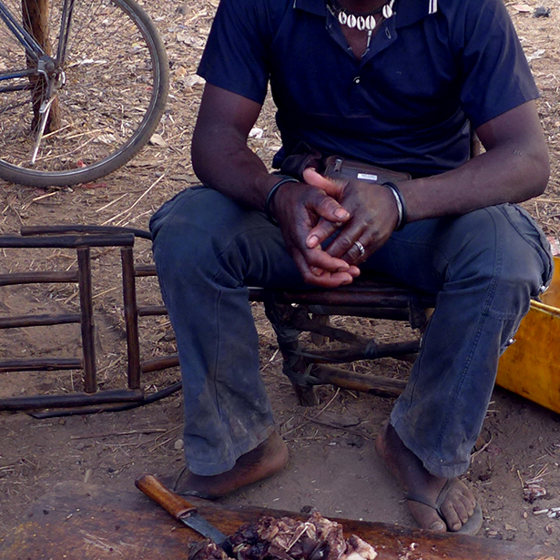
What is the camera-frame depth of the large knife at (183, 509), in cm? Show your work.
Edge pixels: (137, 478), (231, 545)
Physical size parallel to the image plane: about 25.8 cm
Apparent size = sqrt((231 - 137)^2 + (545 - 478)^2) = 115 px
Focal length: about 1060 px
Depth = focal length * physical size / apparent size = 1060 * 25.8 / 115 = 237.8 cm
